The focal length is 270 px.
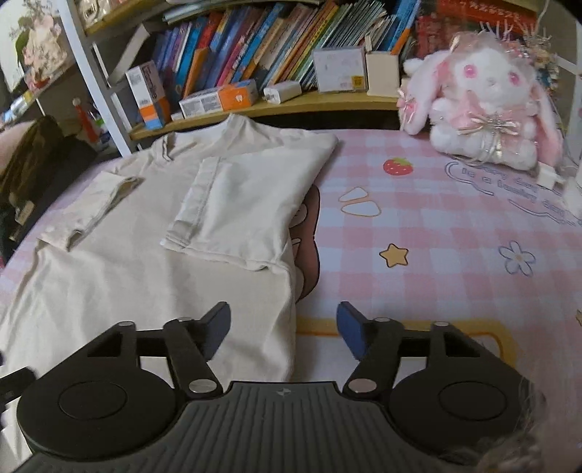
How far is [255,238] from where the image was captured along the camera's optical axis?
25.3 cm

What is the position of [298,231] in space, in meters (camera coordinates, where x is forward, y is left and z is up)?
(0.253, -0.016, 0.010)

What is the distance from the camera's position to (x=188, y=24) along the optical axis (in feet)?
1.22

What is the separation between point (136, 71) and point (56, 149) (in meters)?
0.35

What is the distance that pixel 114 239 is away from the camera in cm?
31.0

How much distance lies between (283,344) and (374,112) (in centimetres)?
37.6

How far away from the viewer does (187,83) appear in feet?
1.50

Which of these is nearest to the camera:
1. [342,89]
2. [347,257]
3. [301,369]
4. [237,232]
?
[301,369]

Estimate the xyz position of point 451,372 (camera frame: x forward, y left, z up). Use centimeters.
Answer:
(5.3, -4.4, -3.3)

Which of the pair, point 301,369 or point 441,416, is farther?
point 301,369

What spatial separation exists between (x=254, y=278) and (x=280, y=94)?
32.6 cm

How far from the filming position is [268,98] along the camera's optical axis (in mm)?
419

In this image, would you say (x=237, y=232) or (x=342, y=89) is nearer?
(x=237, y=232)

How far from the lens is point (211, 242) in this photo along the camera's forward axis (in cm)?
26.2

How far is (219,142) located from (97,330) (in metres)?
0.32

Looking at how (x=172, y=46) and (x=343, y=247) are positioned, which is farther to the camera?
(x=172, y=46)

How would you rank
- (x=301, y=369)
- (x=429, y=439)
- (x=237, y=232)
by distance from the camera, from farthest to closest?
1. (x=237, y=232)
2. (x=301, y=369)
3. (x=429, y=439)

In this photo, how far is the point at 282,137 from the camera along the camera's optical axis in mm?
382

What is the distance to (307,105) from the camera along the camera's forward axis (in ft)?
1.29

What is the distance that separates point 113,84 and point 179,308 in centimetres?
54.0

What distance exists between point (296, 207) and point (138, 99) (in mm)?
425

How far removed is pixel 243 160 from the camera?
0.36 m

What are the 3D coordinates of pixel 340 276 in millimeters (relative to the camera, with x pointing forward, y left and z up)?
(210, -47, -26)
